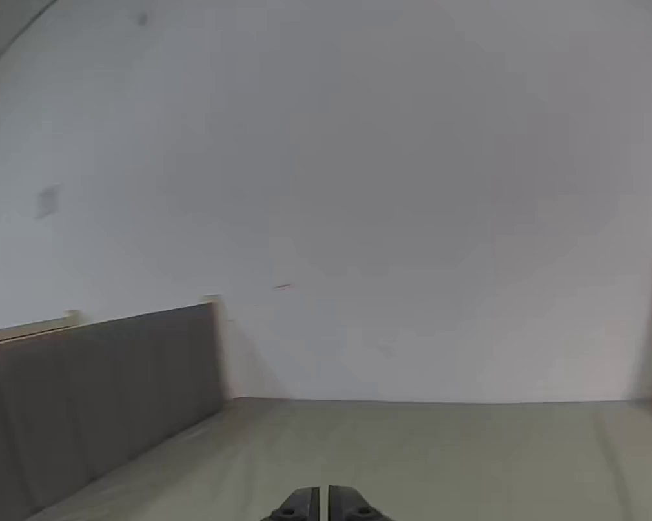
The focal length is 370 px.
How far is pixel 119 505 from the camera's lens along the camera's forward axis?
522 mm

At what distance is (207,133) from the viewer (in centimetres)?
130.5

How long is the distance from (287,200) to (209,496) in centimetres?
90.4

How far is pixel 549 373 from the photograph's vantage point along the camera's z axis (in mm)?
935

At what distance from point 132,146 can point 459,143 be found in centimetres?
128.5

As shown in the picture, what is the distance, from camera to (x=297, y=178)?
1.192m

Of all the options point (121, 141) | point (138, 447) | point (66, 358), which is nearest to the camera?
point (66, 358)

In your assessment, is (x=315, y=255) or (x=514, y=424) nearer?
(x=514, y=424)

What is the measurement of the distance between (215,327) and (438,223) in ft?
2.619

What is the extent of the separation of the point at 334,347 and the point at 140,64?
1525 mm

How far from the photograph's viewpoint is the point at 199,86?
1.325 m

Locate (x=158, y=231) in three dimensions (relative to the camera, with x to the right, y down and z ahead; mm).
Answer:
(-659, -138, 1371)

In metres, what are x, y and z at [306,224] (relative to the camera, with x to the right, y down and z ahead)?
(-0.060, -0.116, 1.180)

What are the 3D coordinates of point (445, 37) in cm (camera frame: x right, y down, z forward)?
(37.7, -74.8, 104.2)

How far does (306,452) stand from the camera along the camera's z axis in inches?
29.73

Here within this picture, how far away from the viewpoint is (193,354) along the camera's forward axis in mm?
1066

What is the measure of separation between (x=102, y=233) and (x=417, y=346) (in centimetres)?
140.8

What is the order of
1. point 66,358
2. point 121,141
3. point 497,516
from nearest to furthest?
point 497,516 < point 66,358 < point 121,141

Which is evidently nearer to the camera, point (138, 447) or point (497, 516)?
point (497, 516)

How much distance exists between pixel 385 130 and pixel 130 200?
41.51 inches

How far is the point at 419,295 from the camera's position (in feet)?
3.505

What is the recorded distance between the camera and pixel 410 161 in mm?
1083

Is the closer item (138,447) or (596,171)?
(138,447)
